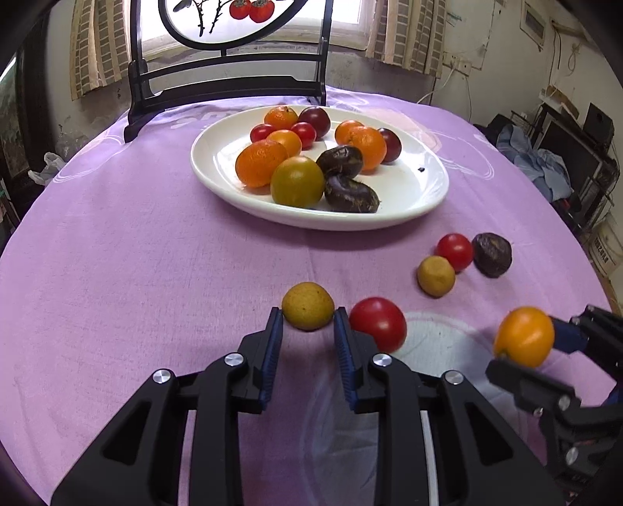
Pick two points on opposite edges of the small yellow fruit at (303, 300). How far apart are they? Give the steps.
True span: about 2.6 cm
Opposite edges: (294, 285), (320, 327)
Span in pixels = sqrt((320 - 294)^2 + (327 - 285)^2) = 49 px
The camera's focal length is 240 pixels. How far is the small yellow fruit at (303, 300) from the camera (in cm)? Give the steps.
Depth = focal length * true span / span in pixels = 240 * 2.6 / 49 = 12.7 cm
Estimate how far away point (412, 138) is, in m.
0.252
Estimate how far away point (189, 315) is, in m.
0.125
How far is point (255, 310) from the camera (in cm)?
13.2
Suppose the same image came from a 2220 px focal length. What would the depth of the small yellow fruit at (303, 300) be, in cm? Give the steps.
Depth = focal length * true span / span in pixels = 2220 * 2.6 / 49 = 117.8 cm
